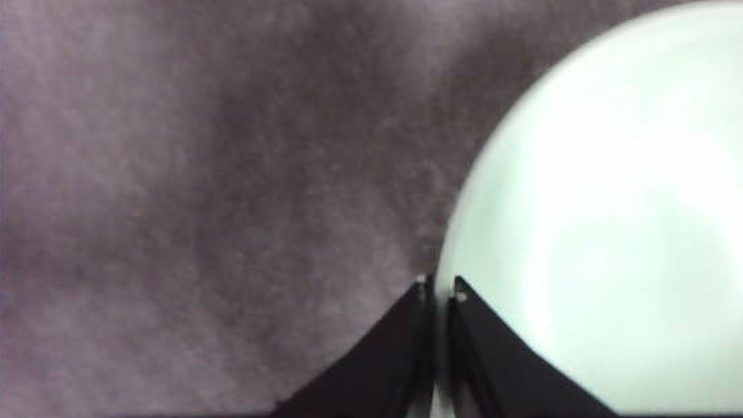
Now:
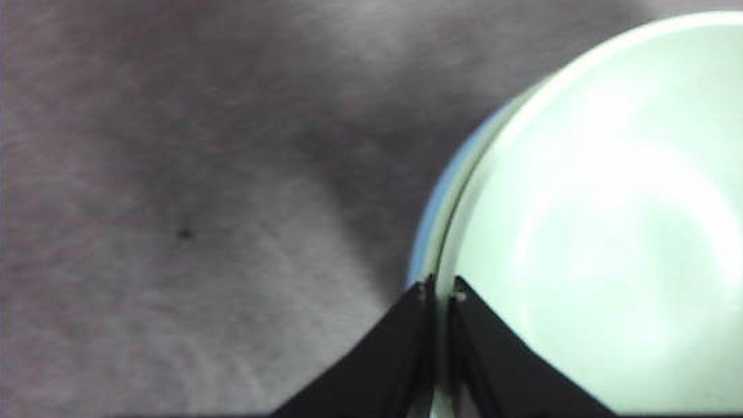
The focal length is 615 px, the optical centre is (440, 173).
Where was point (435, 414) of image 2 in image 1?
moved
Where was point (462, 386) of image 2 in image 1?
on the gripper
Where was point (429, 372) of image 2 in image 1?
on the gripper
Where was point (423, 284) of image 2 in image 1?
on the gripper
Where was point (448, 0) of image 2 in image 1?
out of view
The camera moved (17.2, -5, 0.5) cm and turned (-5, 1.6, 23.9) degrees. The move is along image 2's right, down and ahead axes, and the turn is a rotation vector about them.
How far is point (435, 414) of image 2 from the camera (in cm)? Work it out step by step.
In image 1: it moved, so can't triangulate
Depth by eye ~ 12.3 cm
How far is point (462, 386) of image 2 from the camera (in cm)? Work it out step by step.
In image 1: it moves with the camera, so can't triangulate
Depth by eye ~ 10.3 cm
